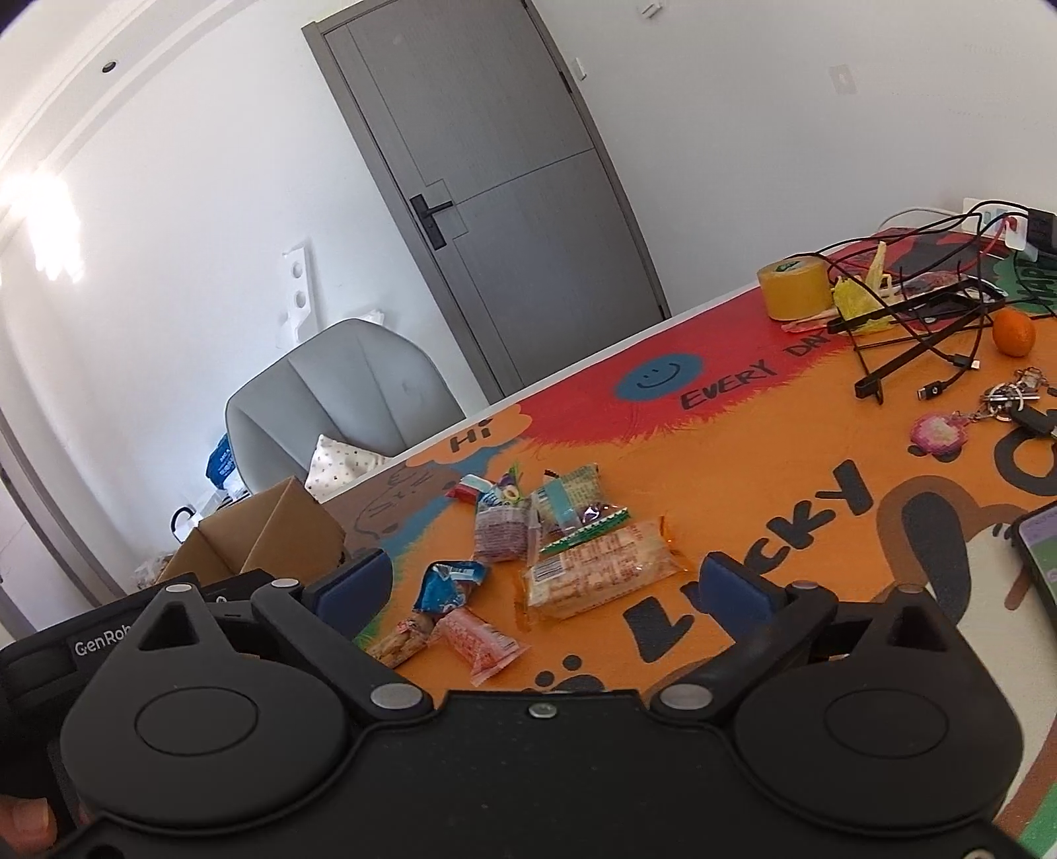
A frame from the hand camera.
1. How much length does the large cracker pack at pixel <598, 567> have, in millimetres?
My estimate is 85 millimetres.
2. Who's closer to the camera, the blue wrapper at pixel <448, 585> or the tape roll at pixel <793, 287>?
The blue wrapper is in front.
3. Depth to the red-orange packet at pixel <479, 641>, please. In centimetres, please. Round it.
Estimated at 26 centimetres.
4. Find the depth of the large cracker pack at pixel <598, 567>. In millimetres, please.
That's 267 millimetres.
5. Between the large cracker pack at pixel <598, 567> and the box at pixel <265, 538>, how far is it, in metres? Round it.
My estimate is 0.24 metres.
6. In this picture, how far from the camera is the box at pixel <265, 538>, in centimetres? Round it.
Maybe 31 centimetres.
